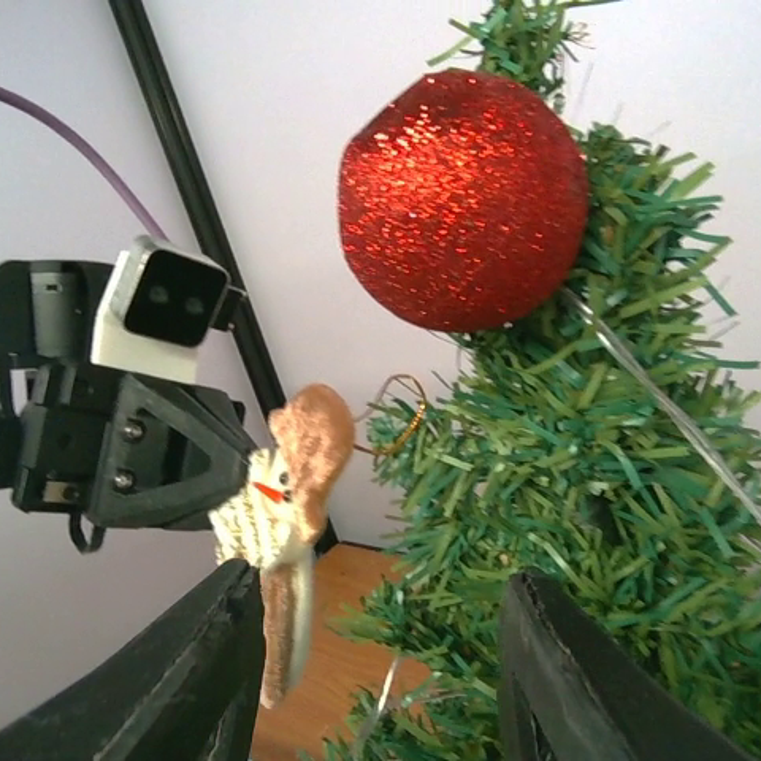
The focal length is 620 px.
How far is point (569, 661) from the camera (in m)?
0.067
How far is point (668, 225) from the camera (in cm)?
12.3
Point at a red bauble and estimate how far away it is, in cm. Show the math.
Position in the image: (465, 202)
Edge pixels: (372, 292), (557, 117)
Span in the image = √((557 - 372)² + (292 - 117)²) = 255 px
Real span ≈ 4.5 cm
Depth = focal length × real span / span in the image = 620 × 4.5 / 255 = 10.9 cm
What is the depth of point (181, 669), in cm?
6.5
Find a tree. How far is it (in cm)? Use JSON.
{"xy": [546, 463], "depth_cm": 14.5}
